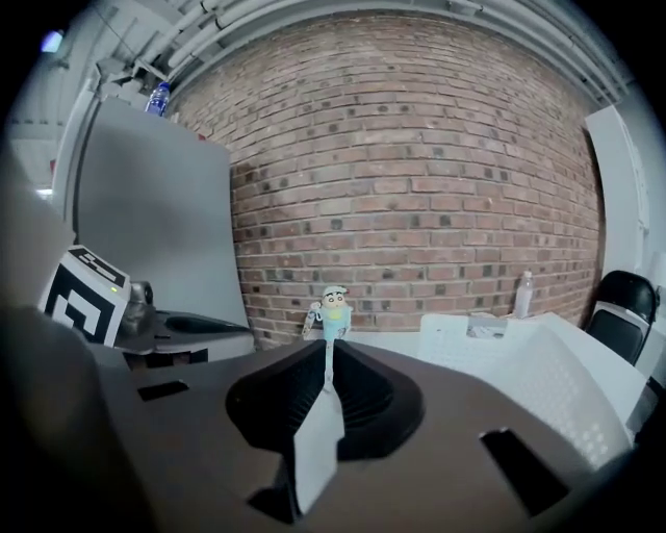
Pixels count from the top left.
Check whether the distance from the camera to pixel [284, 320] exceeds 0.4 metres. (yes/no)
yes
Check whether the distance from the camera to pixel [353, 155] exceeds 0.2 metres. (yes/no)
yes
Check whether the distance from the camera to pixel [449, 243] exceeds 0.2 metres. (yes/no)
yes
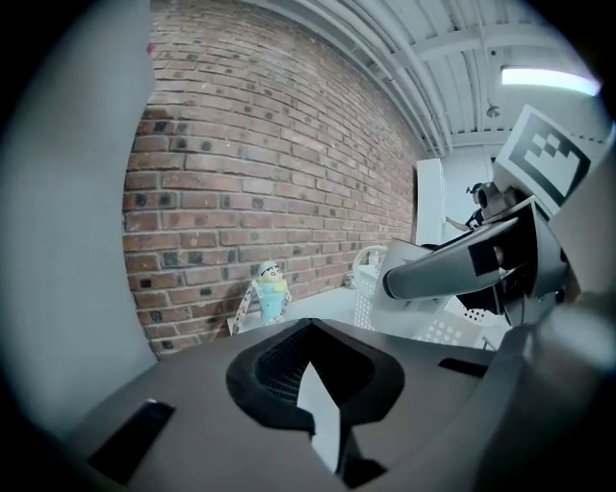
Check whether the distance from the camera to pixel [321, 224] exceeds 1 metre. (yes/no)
no
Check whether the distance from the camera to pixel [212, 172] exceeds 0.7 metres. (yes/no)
no
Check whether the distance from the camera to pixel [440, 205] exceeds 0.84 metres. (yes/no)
yes
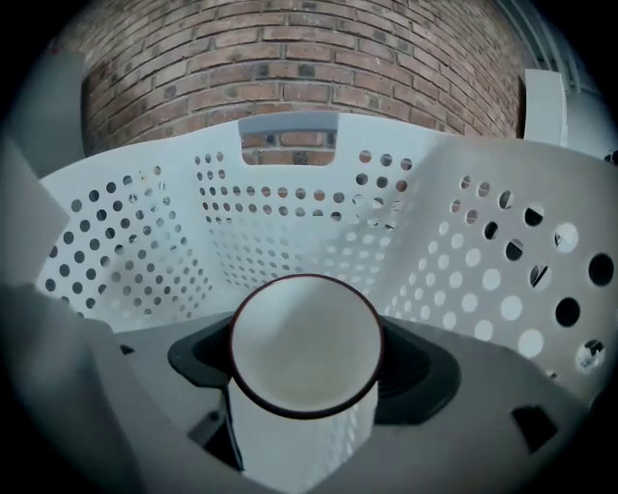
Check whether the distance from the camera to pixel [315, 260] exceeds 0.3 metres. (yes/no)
no
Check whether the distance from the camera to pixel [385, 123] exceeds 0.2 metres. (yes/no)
no
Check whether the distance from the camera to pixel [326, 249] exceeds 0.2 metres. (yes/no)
no
